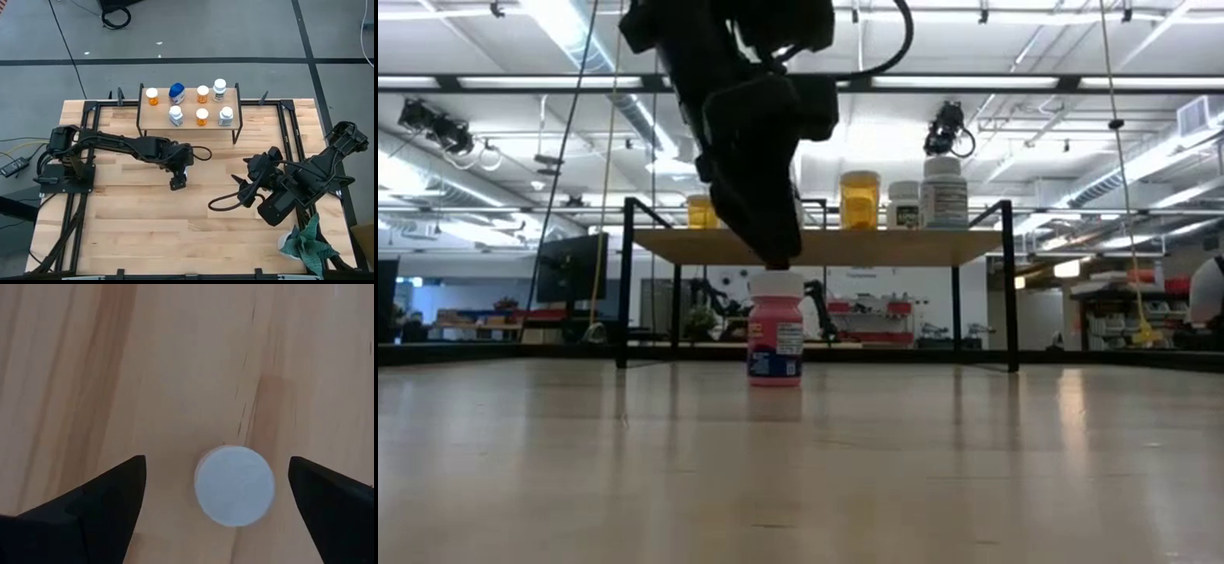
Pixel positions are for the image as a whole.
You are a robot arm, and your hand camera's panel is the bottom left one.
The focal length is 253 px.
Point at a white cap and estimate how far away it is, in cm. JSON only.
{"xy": [234, 484], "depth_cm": 11.9}
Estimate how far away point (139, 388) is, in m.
0.199
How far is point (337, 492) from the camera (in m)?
0.076
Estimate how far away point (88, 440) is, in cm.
19.5
